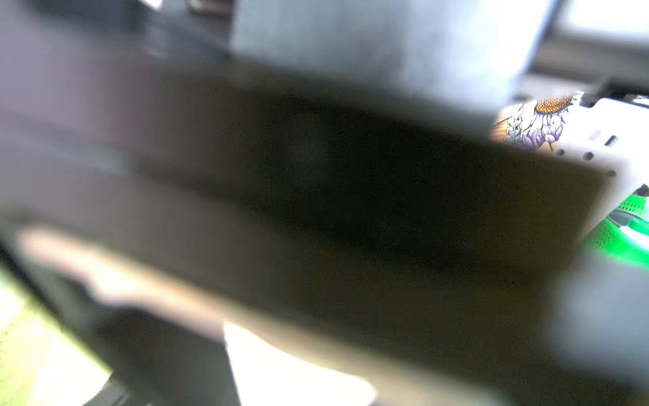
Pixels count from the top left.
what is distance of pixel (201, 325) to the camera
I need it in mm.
About 69 millimeters.

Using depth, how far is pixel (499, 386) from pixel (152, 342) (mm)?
About 87 millimeters.

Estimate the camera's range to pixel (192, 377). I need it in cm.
About 7.7 centimeters.

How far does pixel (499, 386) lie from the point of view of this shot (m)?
About 0.033 meters.

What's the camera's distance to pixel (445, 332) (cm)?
About 3.0 centimeters.

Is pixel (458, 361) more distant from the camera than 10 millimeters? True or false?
True.

